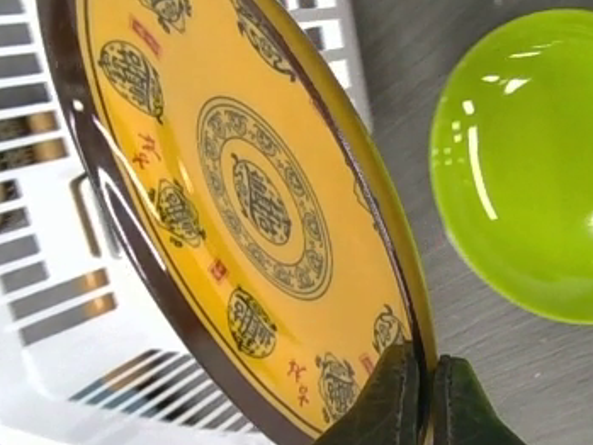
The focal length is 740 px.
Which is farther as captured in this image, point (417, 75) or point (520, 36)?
point (417, 75)

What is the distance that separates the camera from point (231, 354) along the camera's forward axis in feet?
0.75

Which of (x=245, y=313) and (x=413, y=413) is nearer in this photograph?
(x=413, y=413)

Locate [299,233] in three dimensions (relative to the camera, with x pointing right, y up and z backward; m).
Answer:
(0.002, -0.003, -0.180)

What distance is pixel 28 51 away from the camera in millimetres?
565

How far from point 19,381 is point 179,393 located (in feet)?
0.43

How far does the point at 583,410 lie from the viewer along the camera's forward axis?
38.6cm

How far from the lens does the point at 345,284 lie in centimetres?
17.2

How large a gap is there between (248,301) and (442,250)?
223 millimetres

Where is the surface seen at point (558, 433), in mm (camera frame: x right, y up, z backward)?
(151, -123, -401)

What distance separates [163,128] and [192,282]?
0.05 meters

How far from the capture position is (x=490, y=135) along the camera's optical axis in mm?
365

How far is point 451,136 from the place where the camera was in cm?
37.5

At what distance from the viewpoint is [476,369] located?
0.43 meters

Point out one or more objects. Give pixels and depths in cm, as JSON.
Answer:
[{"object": "yellow patterned plate", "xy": [228, 194], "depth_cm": 20.2}]

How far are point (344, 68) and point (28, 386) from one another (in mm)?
316

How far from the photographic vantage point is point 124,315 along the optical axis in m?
0.59
